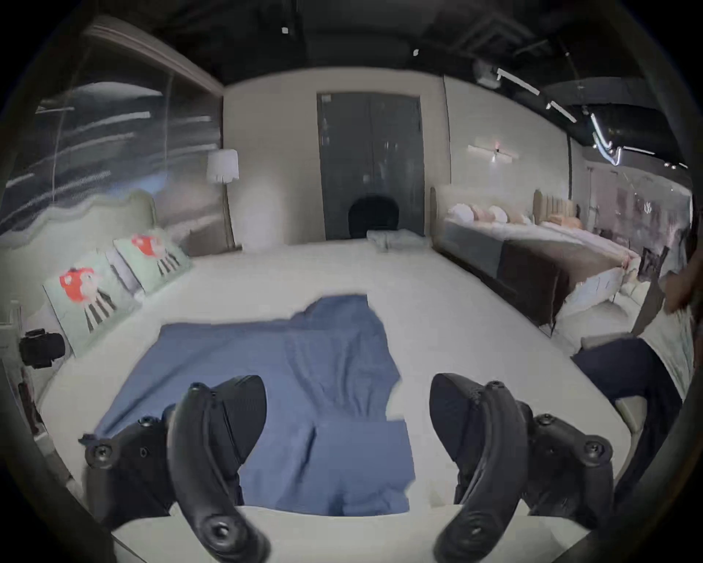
Say the depth of the point at (383, 135). A rough figure will do. Answer in a sentence.
Answer:
The estimated depth of the point at (383, 135) from the camera is 2.3 meters.
From the camera, how far is the point at (495, 250)? A rough figure will do. Answer in a sentence.
Answer:
The range from the camera to the point at (495, 250) is 1.5 meters.
please estimate depth for the point at (515, 333)
A rough figure will do. Answer in a sentence.
Answer:
The camera sees the point at (515, 333) at a depth of 0.4 meters.
Give the depth of the point at (390, 109) relative to the camera. A rough figure will do. Answer in a sentence.
Answer:
The distance from the camera to the point at (390, 109) is 2.2 meters.
Checking: how far is the point at (385, 277) from my camera right now? A rough figure will do. Answer in a sentence.
Answer:
The point at (385, 277) sits 0.7 meters from the camera.
the camera and the point at (520, 276) less than 0.7 meters apart?
Answer:
No.
Report the depth value at the point at (361, 302). A rough figure will do. Answer in a sentence.
Answer:
From the lens, the point at (361, 302) is about 0.5 meters away.
